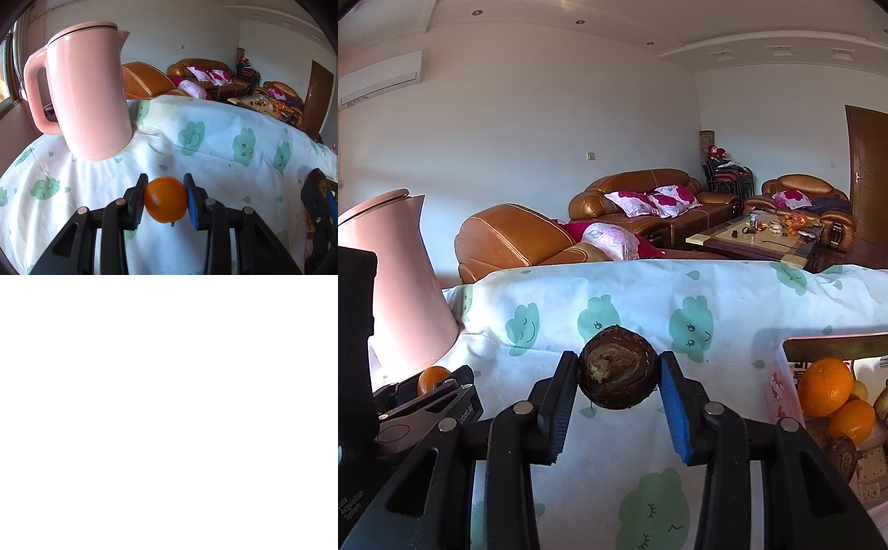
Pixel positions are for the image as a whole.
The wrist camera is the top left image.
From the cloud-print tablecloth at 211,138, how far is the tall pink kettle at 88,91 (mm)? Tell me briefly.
Approximately 204 mm.

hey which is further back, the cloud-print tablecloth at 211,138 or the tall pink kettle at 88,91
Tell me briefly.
The cloud-print tablecloth, by depth.

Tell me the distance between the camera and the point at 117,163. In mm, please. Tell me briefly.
Close to 191 mm.

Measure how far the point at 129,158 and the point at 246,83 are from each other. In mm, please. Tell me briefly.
Estimated: 3640 mm.

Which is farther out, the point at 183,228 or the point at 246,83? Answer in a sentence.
The point at 246,83 is further away.

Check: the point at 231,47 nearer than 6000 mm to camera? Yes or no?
yes

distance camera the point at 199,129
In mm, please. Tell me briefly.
220 mm from the camera.

